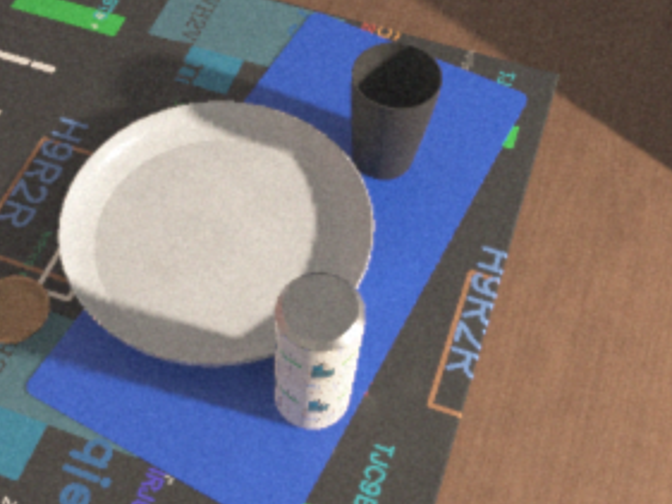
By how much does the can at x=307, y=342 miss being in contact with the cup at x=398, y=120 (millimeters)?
168 millimetres.
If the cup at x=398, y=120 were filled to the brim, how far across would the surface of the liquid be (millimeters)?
66 millimetres.
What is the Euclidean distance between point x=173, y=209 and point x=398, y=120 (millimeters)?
192 millimetres.
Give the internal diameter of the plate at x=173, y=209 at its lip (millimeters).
240 millimetres.
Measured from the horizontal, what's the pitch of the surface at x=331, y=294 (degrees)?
1 degree.
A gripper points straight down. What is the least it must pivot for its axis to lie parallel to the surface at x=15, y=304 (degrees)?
89 degrees.
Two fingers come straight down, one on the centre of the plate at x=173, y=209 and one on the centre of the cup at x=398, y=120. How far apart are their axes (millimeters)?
160 millimetres.
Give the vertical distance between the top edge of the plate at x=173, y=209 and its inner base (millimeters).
22 millimetres.
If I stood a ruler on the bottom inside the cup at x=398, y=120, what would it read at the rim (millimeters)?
90 millimetres.
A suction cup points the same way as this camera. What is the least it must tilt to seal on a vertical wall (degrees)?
57 degrees.
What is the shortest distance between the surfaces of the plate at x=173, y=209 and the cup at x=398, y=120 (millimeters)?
11 millimetres.
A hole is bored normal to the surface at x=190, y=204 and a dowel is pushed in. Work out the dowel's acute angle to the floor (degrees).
90 degrees.
